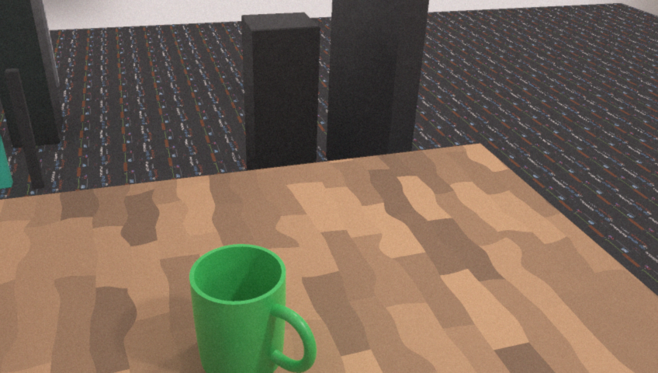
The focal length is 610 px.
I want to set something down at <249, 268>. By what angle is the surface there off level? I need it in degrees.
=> Roughly 90°.
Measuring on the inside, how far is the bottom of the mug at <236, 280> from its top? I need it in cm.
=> Roughly 8.5 cm.
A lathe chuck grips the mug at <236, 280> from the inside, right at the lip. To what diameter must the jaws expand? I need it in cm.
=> Roughly 7.0 cm.
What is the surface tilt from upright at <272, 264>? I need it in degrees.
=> Roughly 0°.
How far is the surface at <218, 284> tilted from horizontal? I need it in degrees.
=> Roughly 89°.
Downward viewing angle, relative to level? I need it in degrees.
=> Roughly 30°.
